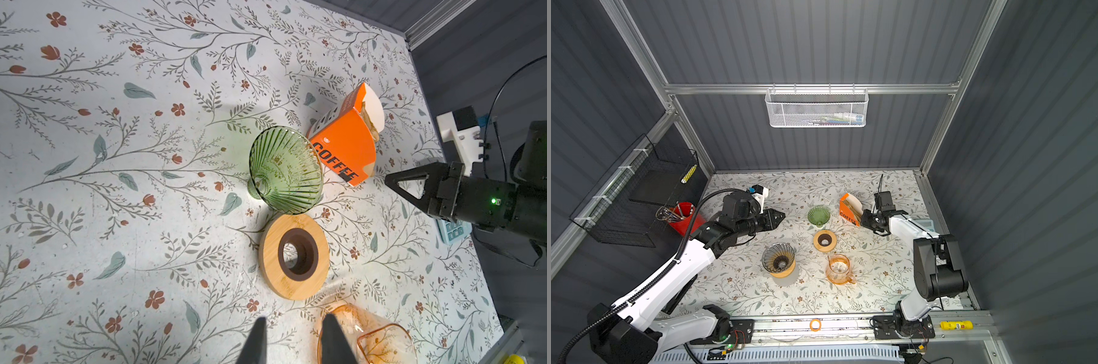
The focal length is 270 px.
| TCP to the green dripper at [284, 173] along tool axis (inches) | 10 |
